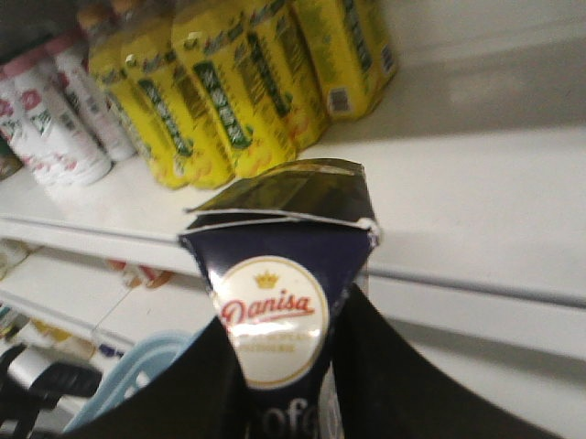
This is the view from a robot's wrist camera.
From this vantage point, how far off is the point at (78,360)? Use a full sentence. The camera's distance to the point at (78,360) comes out to 0.345 m.
depth of the point at (87,78)
Tell me briefly. The depth of the point at (87,78) is 0.643 m.
Which one is more distant from the lens: the point at (421,363) or the point at (417,13)? Answer in a sentence. As for the point at (421,363) and the point at (417,13), the farther away is the point at (417,13).
Compute the depth of the point at (264,286) in camera coordinates. Tell me briefly. The point at (264,286) sits 0.084 m from the camera.
Camera-to-point at (113,146) range? Tell me briefly. The depth of the point at (113,146) is 0.720 m.
In this image, is the point at (288,417) over 0.045 m away from the camera? Answer yes or no. yes
